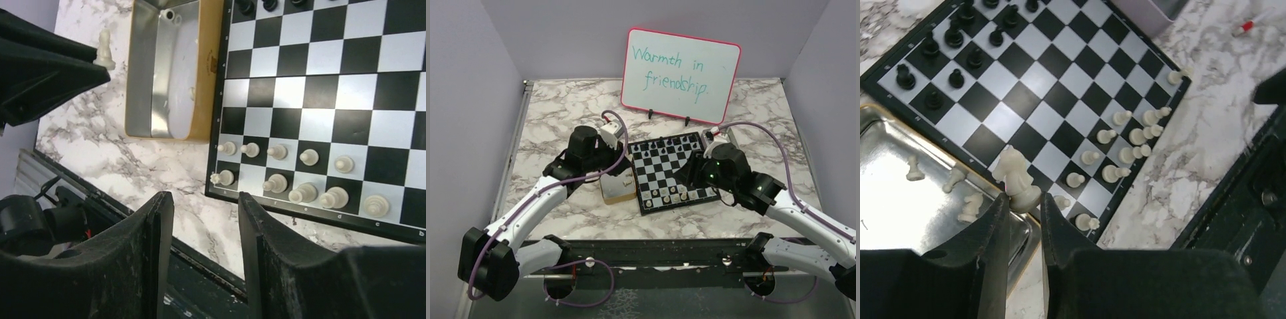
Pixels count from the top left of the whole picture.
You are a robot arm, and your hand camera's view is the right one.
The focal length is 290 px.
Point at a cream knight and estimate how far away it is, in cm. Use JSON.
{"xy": [1015, 174], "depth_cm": 13.7}
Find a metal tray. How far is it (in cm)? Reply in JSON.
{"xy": [868, 199], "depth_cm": 25.9}
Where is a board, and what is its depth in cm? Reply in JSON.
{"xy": [1042, 80], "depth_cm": 31.4}
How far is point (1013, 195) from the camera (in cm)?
13.9
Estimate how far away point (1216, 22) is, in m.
0.441
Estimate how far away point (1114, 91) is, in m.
0.342
